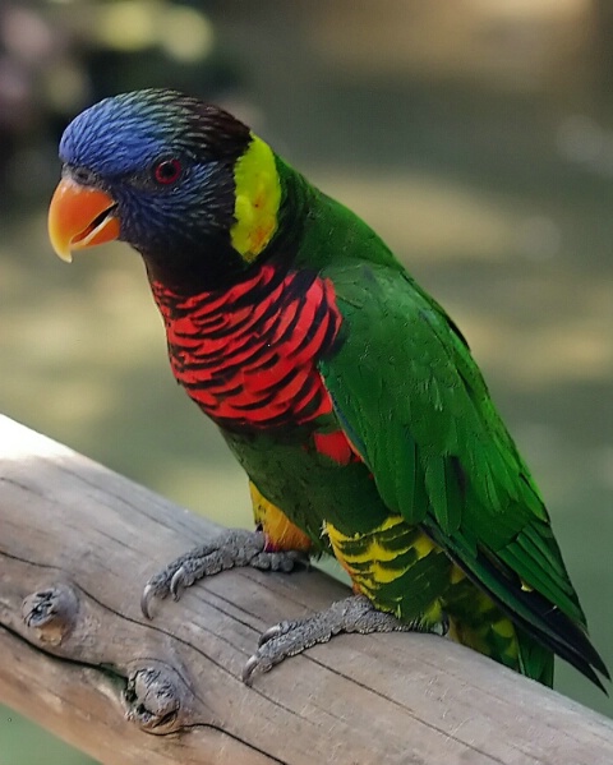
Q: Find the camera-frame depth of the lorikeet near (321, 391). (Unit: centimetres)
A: 39 centimetres
